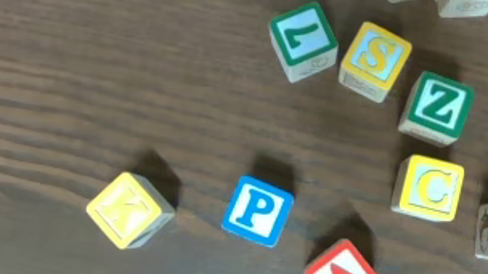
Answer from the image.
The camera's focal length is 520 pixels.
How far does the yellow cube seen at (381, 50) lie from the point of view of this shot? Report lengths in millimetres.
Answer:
284 mm
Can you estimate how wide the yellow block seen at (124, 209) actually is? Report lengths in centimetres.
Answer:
3.0 cm
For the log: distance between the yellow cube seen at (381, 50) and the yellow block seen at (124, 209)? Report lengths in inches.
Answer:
6.4 in
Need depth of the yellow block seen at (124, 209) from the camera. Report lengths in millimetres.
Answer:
275 mm
